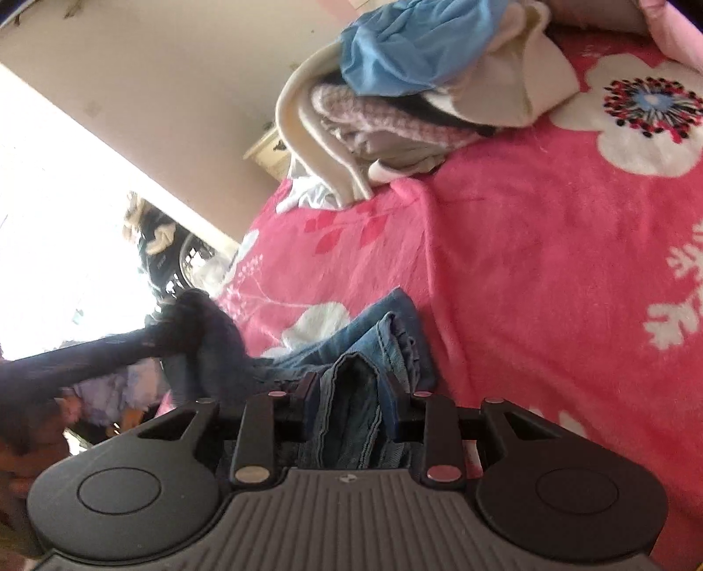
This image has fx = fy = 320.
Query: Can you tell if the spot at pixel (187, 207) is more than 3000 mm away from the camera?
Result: Nope
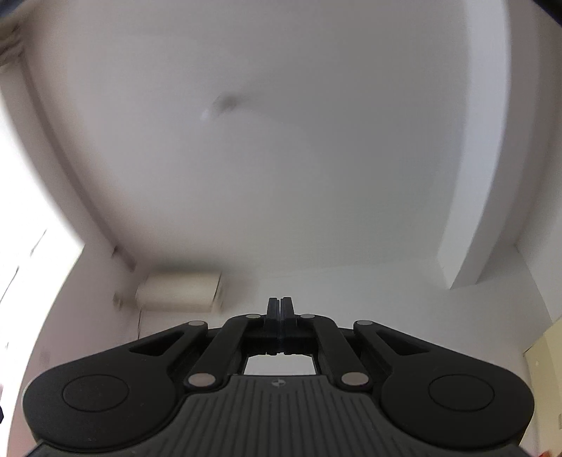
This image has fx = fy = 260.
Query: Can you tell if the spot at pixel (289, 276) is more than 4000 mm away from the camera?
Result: Nope
